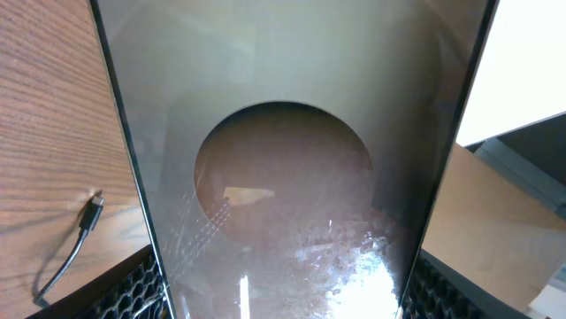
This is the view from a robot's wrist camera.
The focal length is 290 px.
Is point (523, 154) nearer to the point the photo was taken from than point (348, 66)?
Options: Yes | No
No

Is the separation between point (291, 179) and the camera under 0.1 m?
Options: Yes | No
Yes

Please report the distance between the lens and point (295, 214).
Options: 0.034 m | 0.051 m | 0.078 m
0.078 m

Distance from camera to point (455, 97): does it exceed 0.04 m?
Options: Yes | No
Yes

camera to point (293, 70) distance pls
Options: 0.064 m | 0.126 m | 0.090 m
0.064 m

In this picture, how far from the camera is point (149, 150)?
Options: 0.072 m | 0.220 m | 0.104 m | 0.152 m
0.072 m

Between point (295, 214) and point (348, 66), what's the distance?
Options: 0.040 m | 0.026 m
0.040 m

